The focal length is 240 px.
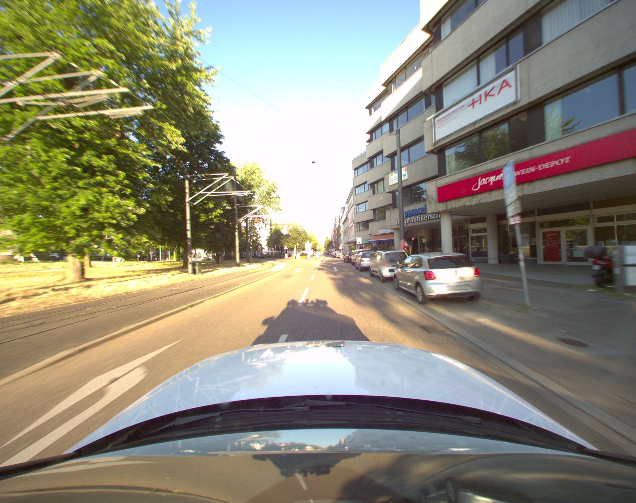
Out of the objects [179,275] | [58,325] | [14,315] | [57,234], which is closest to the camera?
[58,325]

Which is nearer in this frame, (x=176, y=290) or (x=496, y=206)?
(x=176, y=290)

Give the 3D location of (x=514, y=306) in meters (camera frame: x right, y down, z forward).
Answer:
(4.78, 1.39, 5.92)

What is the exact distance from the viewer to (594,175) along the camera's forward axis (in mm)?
8650

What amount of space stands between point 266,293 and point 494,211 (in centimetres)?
1517

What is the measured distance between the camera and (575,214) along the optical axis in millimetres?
13383

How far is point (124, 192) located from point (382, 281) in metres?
13.3

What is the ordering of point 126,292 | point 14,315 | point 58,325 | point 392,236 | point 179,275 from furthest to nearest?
point 392,236 → point 179,275 → point 126,292 → point 14,315 → point 58,325

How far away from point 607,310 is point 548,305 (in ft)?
3.04

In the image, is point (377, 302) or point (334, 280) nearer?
point (377, 302)

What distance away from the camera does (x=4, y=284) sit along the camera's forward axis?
38.6 feet

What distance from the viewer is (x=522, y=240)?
52.2 ft

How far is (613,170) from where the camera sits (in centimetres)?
824

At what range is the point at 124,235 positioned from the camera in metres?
12.0

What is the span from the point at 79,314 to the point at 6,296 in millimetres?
4243

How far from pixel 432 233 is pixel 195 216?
24.8 meters

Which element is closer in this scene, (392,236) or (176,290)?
(176,290)

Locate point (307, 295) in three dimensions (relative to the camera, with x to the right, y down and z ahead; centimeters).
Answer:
(-55, 164, 867)

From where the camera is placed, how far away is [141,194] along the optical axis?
1428 cm

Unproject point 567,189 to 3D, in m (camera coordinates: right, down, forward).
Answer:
(10.13, -2.47, 9.83)

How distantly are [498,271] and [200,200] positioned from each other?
21.3 meters

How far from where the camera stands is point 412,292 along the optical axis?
24.8 feet

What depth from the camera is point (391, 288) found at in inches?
395
